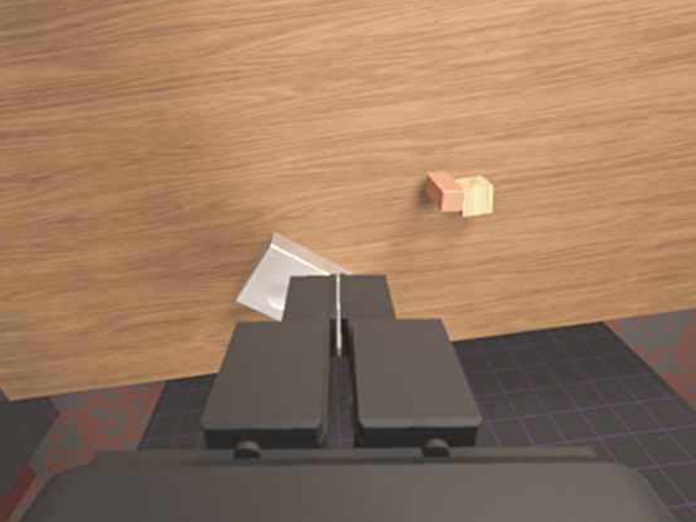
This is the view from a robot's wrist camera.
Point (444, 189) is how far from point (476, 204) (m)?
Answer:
Approx. 0.05 meters.
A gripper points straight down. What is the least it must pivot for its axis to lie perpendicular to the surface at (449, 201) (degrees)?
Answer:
Approx. 2 degrees.
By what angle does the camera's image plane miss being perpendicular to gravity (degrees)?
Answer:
Approx. 31 degrees.
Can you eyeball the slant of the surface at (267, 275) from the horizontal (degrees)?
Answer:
Approx. 0 degrees.
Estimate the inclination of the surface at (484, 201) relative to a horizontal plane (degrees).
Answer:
Approx. 0 degrees.
